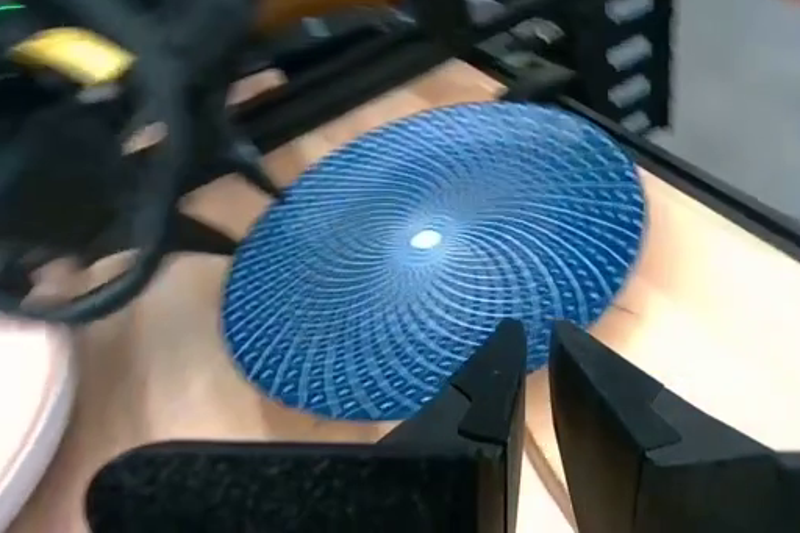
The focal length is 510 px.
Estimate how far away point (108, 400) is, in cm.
25.4
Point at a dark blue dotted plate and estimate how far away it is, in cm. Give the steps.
Pixel: (461, 225)
Edges: (226, 334), (637, 181)
Apparent span = √((637 − 226)² + (334 − 181)²) = 439 px
True span ≈ 21.1 cm
Depth = focal length × true span / apparent span = 510 × 21.1 / 439 = 24.5 cm
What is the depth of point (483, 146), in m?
0.302
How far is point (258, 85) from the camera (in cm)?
44.2
